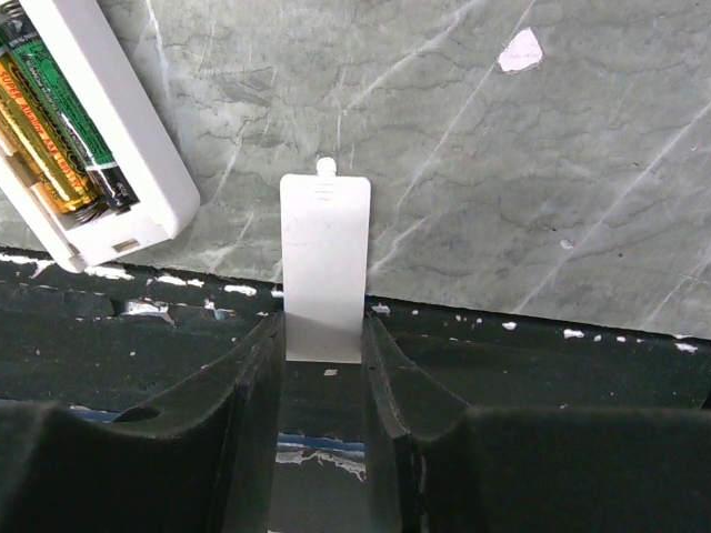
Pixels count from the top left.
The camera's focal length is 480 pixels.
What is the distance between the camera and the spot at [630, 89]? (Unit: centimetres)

11.8

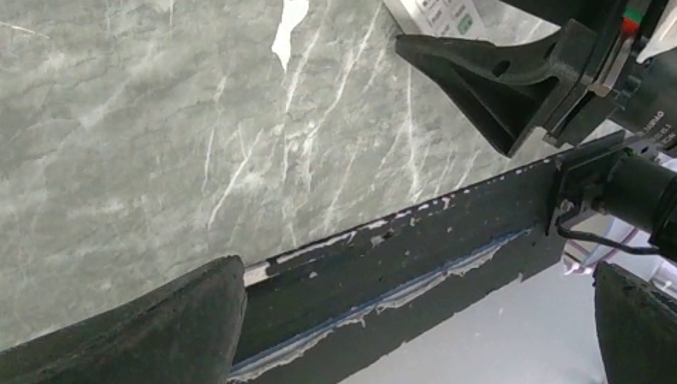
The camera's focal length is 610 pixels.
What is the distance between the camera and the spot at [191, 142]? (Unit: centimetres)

27.6

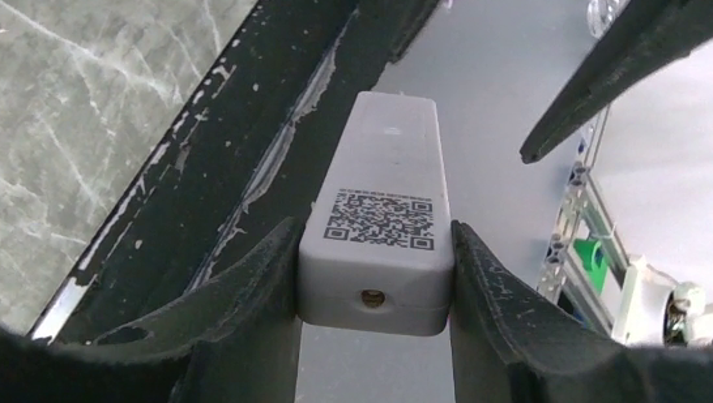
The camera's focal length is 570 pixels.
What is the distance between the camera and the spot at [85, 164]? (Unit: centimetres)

29.2

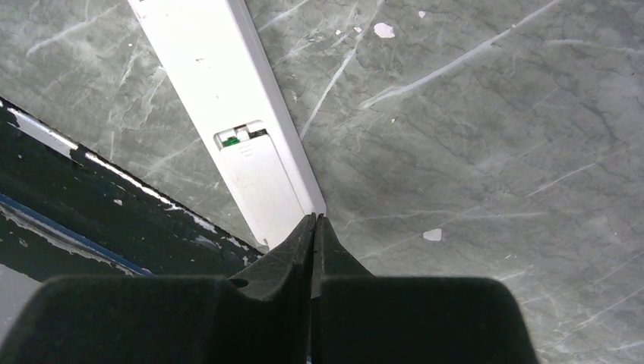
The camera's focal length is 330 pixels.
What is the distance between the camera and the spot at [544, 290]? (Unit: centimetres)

19.0

